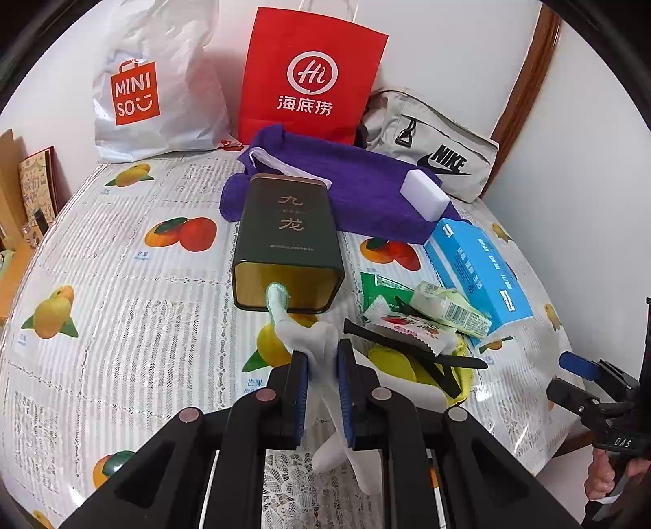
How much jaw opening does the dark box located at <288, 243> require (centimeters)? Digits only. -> 7.5
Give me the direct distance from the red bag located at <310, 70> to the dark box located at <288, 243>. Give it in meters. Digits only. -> 0.351
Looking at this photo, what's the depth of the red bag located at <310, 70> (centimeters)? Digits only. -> 30.5
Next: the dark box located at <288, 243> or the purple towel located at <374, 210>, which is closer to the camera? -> dark box
